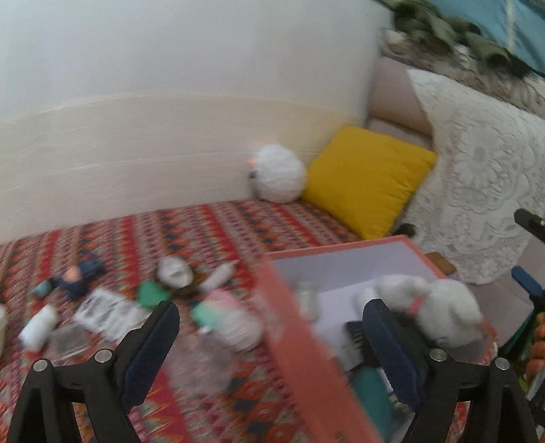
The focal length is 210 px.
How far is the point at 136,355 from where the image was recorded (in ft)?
0.19

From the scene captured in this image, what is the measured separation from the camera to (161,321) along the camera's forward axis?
8.0 cm

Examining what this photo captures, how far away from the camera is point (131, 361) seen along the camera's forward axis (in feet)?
0.18

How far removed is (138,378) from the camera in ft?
0.18

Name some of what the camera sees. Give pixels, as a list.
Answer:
- white plush toy (439, 303)
- yellow cushion (366, 180)
- orange-rimmed box (299, 326)
- white fluffy ball (277, 173)
- white tube (219, 275)
- lace-covered sofa (477, 170)
